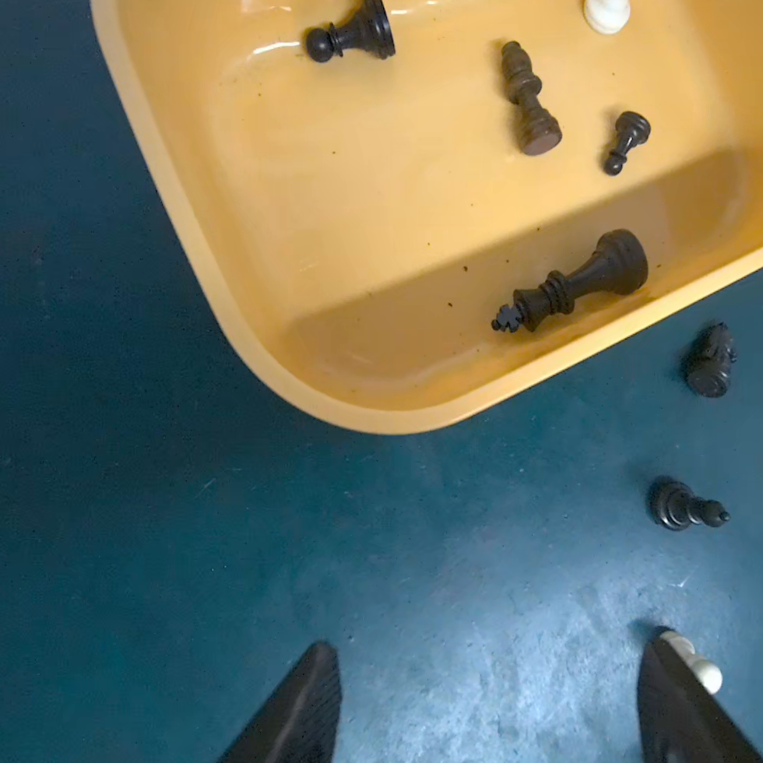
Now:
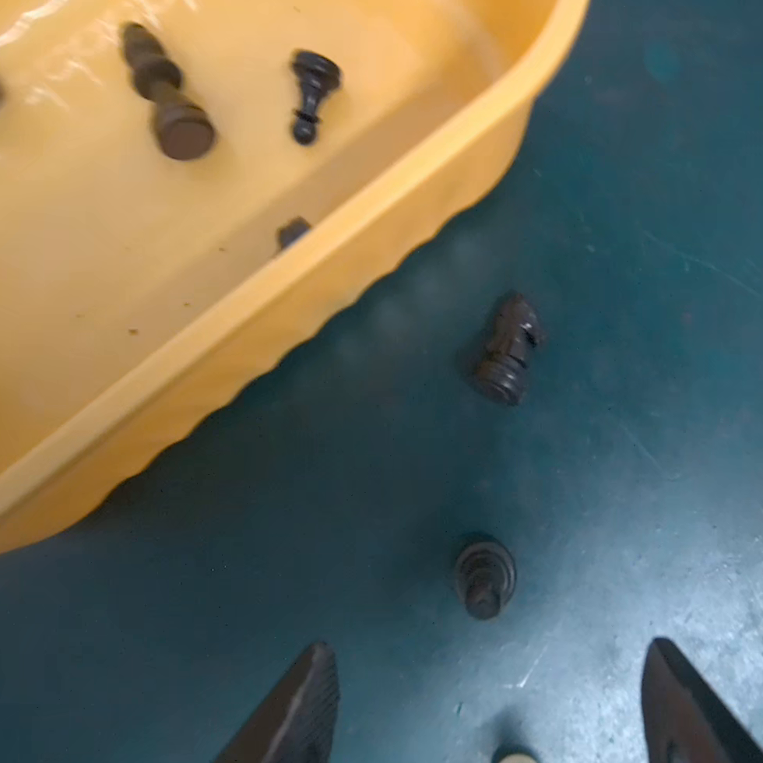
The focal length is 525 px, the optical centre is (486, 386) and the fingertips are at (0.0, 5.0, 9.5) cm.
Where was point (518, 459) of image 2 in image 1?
[702, 434]
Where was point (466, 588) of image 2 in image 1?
[669, 511]
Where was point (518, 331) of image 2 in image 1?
[726, 349]
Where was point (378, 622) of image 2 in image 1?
[597, 522]
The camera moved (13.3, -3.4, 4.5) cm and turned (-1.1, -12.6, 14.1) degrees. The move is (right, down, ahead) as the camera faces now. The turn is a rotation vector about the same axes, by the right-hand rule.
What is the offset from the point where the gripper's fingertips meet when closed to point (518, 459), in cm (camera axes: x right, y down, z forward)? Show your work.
Match in image 1: (702, 434)
Lens distortion: small
Without the rotation = (702, 434) rotated by (1.1, 12.6, -14.1) degrees = (857, 353)
Parallax in x = 857 - 518 = 339 px
Pixels from centre = 857 - 486 = 371 px
Depth = (focal length * move right - pixels from centre * move ahead) / parallax = (525 * 13.3 - 371 * 4.5) / 339 = (6982.5 - 1669.5) / 339 = 5313 / 339 = 15.7 cm
Right of the camera ~ 0.9 cm
Down from the camera ~ 2.0 cm
From the fingertips = (right, down, depth) - fingertips = (0.9, 2.0, 15.7) - (0.0, 5.0, 9.5) = (0.9, -3.0, 6.2) cm
Would the fingertips close on that exact spot? no
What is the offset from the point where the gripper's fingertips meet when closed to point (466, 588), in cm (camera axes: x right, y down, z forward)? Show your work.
Match in image 1: (669, 511)
Lens distortion: small
Without the rotation = (669, 511) rotated by (1.1, 12.6, -14.1) degrees = (838, 445)
Parallax in x = 838 - 466 = 372 px
Pixels from centre = 838 - 486 = 352 px
Depth = (focal length * move right - pixels from centre * move ahead) / parallax = (525 * 13.3 - 352 * 4.5) / 372 = (6982.5 - 1584) / 372 = 5398.5 / 372 = 14.5 cm
Right of the camera ~ -0.5 cm
Down from the camera ~ 5.2 cm
From the fingertips = (right, down, depth) - fingertips = (-0.5, 5.2, 14.5) - (0.0, 5.0, 9.5) = (-0.5, 0.2, 5.0) cm
Would the fingertips close on that exact spot? no
